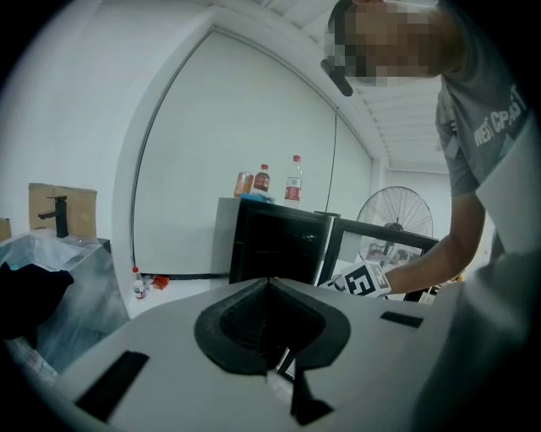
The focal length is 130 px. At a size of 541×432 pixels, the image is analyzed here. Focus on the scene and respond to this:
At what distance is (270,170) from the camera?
951mm

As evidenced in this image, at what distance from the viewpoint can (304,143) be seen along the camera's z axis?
1.097m

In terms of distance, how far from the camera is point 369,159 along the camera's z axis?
2.181 meters

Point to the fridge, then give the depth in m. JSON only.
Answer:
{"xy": [275, 245], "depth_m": 0.457}

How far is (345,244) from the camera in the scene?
0.413 m

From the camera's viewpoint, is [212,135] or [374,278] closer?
[374,278]

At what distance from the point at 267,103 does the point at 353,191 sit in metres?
1.755

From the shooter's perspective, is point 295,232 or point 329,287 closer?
point 329,287

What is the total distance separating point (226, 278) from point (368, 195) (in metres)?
3.050

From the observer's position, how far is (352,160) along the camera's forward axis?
167.8cm

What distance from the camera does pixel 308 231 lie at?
0.485 metres

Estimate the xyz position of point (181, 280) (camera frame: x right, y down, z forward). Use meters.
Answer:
(-0.651, 0.480, 0.772)

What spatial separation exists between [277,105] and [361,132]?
1776 millimetres

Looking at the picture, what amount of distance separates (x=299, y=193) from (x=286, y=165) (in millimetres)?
633

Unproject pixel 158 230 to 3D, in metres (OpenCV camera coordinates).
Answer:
(-0.664, 0.090, 0.619)

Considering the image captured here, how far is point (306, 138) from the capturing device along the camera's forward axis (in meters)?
1.102

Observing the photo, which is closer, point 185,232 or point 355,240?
point 355,240

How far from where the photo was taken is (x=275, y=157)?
0.952 metres
